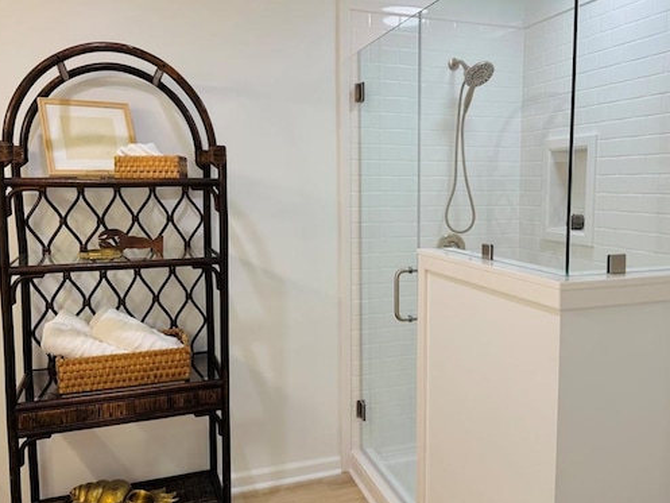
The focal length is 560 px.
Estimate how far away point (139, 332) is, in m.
1.962
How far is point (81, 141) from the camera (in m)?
2.061
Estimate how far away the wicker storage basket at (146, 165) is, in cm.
194.9
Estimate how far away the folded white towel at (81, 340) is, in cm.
187.9
